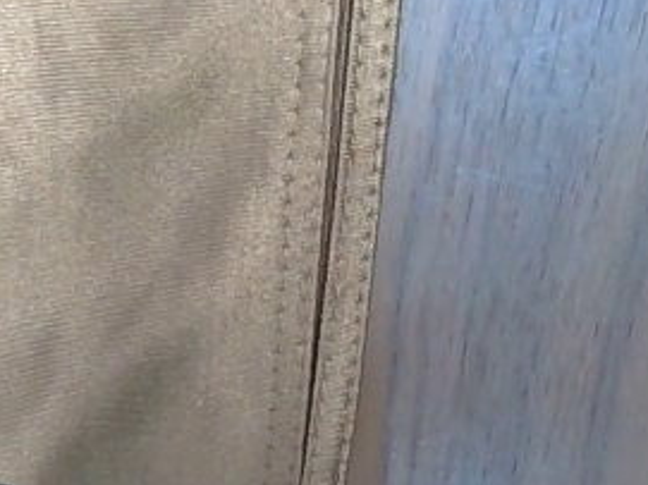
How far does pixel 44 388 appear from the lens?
16.2 cm

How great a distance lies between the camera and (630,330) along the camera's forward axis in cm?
16.5

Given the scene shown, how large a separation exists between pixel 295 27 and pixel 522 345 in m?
0.066

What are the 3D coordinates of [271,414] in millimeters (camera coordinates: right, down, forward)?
(-9, 31, 164)

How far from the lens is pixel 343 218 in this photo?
159mm

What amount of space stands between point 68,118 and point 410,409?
3.05 inches

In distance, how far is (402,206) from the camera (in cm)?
16.1

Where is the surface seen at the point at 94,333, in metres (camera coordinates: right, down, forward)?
(-0.041, 0.016, 0.162)

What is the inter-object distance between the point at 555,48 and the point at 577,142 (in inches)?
0.60

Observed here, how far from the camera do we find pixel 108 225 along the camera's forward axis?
0.521 ft

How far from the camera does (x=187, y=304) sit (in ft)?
0.529

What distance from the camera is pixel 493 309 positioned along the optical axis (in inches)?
6.44

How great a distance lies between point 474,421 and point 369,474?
0.82 inches

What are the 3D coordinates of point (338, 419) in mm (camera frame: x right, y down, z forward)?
(2, 31, 164)

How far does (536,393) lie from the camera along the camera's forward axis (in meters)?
0.166

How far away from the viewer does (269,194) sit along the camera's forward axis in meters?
0.157

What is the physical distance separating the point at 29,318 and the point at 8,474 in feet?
0.100
